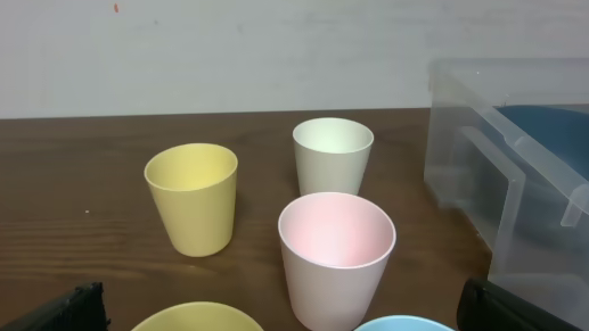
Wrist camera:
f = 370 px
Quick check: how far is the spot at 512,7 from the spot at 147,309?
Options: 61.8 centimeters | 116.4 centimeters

61.8 centimeters

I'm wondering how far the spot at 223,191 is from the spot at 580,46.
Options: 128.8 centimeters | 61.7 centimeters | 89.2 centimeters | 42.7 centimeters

61.7 centimeters

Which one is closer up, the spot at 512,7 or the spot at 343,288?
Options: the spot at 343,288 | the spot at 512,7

the spot at 343,288

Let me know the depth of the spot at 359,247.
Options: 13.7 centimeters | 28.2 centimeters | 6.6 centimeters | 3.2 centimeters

28.2 centimeters

